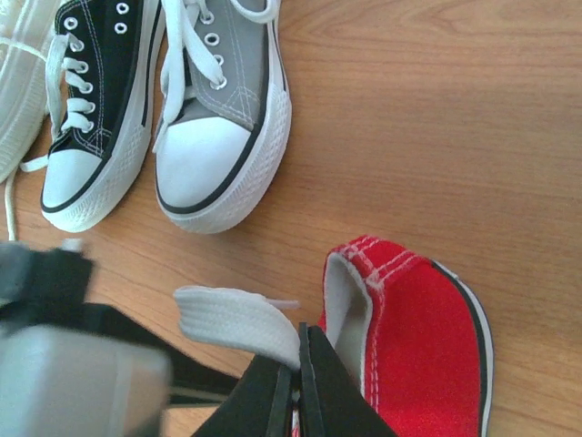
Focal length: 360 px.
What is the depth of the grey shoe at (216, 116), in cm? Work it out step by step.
True size ≈ 7.2 cm
Opposite edges: (162, 116), (290, 116)
Apparent size = 290 − 162 = 128 px
Depth = focal length × true size ÷ apparent size = 360 × 7.2 ÷ 128 = 20.2 cm
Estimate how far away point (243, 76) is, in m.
0.193
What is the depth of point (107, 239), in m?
0.272
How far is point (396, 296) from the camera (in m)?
0.107
